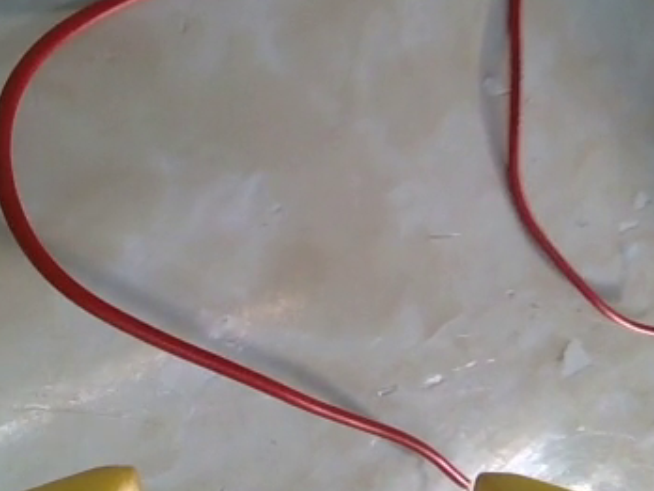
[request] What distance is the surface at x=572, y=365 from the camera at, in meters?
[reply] around 0.243 m
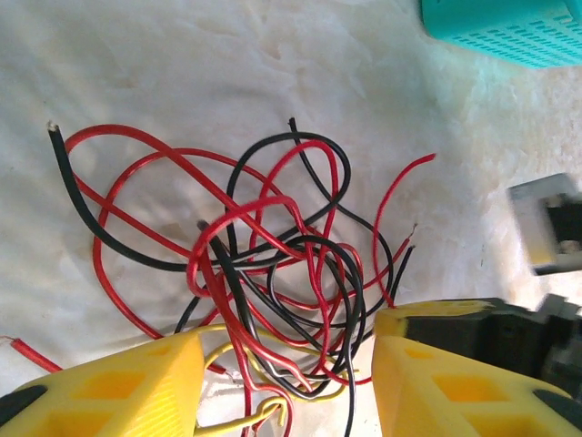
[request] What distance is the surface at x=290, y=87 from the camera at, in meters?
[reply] around 0.210 m
